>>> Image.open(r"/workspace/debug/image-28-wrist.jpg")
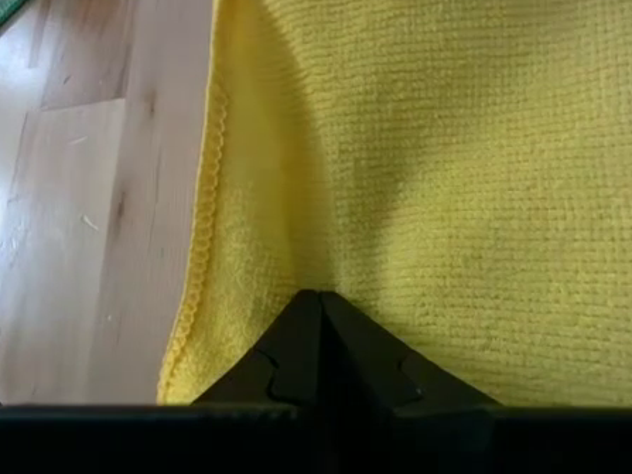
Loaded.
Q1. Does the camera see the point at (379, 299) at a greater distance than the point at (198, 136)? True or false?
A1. False

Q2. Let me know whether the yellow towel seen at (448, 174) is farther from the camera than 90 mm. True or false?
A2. True

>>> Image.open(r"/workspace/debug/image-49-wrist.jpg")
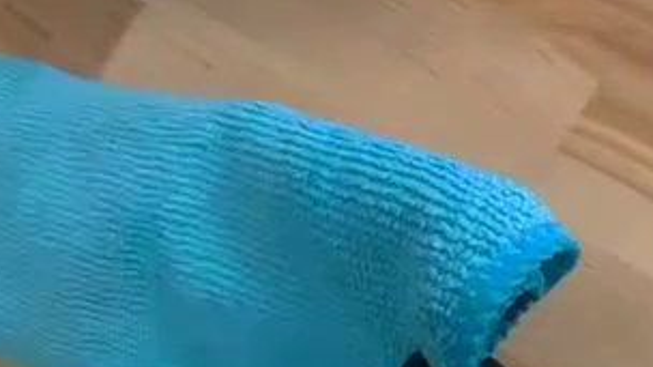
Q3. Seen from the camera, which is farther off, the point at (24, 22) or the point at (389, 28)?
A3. The point at (24, 22)

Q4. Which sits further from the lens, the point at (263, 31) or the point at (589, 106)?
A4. The point at (263, 31)

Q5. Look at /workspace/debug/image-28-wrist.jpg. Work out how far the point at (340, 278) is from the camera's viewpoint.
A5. 121 mm

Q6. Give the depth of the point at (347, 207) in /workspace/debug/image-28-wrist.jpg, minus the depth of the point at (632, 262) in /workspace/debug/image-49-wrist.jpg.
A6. -43 mm

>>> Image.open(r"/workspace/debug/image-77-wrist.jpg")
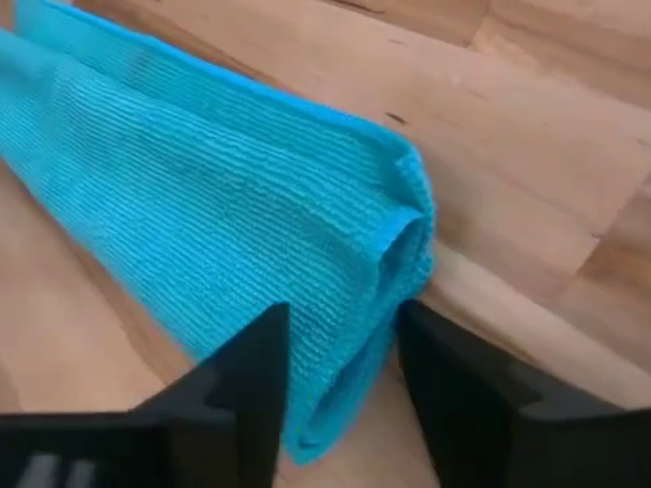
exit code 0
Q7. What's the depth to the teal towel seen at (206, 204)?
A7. 125 mm

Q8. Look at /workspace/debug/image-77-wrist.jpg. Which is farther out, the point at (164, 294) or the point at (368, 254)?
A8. The point at (164, 294)

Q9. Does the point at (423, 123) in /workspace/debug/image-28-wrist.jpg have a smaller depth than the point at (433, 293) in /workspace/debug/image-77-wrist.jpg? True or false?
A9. False

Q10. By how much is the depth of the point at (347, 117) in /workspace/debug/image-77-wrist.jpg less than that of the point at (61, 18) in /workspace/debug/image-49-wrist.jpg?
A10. 141 mm

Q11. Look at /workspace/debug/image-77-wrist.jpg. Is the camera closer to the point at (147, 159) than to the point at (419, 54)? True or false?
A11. False

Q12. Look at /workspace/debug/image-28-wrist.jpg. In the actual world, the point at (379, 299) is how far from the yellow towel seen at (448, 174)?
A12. 36 mm

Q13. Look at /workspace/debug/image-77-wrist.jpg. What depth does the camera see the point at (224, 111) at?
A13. 125 mm

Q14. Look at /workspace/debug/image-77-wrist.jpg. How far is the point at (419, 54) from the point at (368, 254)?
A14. 50 mm

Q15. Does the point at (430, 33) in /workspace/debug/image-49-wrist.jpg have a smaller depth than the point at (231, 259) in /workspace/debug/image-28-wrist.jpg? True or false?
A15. False

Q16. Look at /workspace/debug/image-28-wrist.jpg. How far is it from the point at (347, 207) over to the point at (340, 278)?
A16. 19 mm

